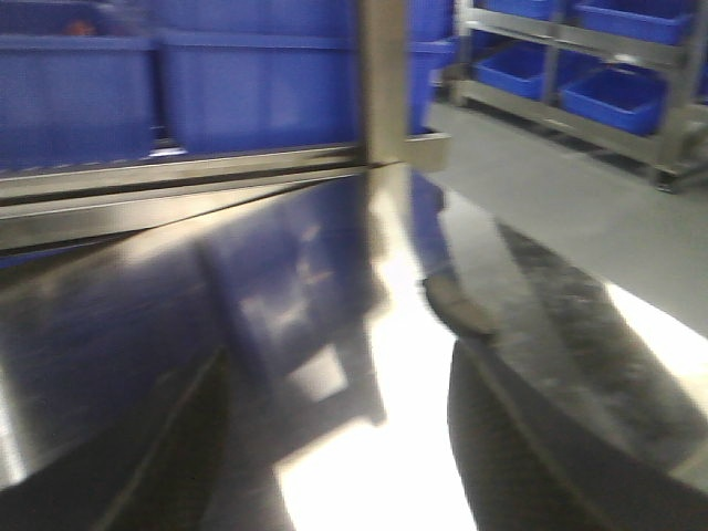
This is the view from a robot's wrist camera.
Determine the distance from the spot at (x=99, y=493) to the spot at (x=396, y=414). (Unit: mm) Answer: around 381 millimetres
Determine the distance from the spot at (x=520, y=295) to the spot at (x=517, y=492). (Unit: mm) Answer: around 492 millimetres
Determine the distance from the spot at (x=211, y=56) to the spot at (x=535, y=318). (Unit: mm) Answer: around 523 millimetres
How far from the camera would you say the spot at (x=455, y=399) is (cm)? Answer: around 11.2 centimetres
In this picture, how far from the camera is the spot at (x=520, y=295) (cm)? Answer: around 54.8 centimetres
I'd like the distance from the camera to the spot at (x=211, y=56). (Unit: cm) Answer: around 73.1 centimetres
